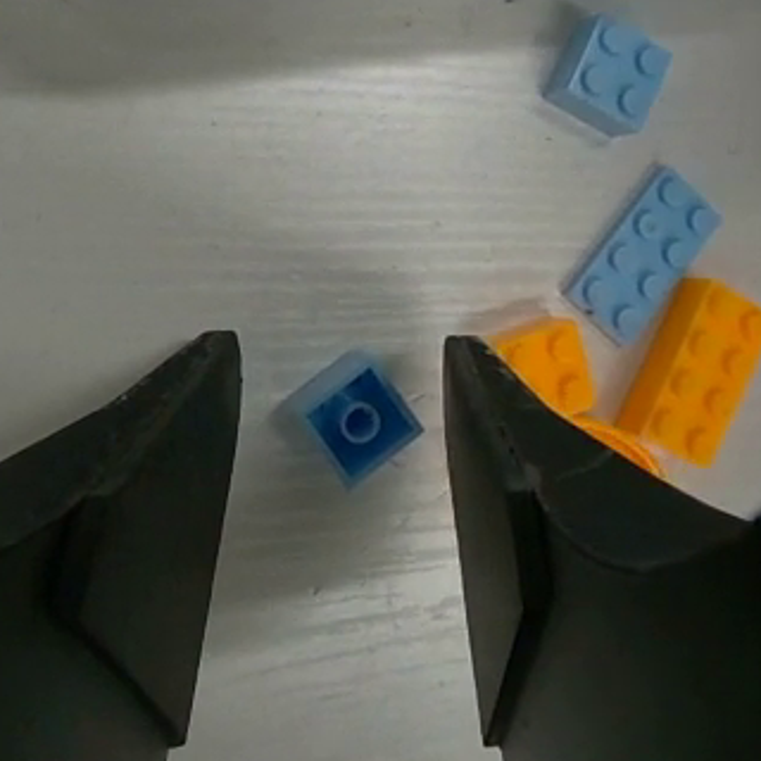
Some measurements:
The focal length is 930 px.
(1) Quick check: width of the small blue brick seen at (612, 67)? [millimeters] Number only.
Solution: 18
(2) Estimate the actual length of the orange brick seen at (712, 336). [millimeters] Number only.
Solution: 31
(3) Tell me if the orange brick seen at (712, 336) is wider than 8 millimeters.
Solution: yes
(4) How wide is the tiny blue lego seen at (360, 417) where the fingers would close on it? [millimeters] Number only.
Solution: 15
